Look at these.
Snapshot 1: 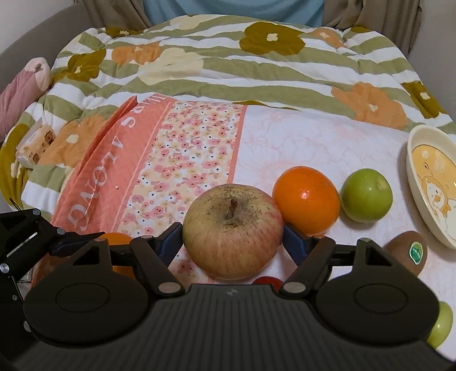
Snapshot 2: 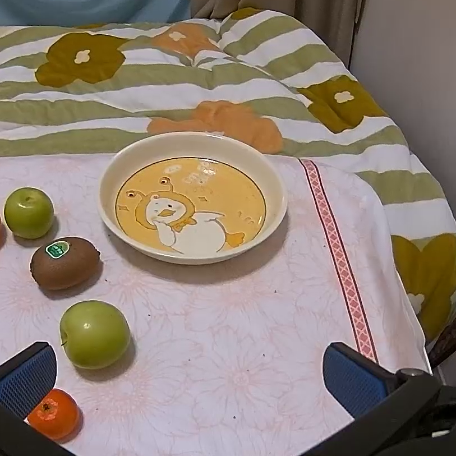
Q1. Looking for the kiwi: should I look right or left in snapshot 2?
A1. left

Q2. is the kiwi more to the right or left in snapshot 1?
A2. right

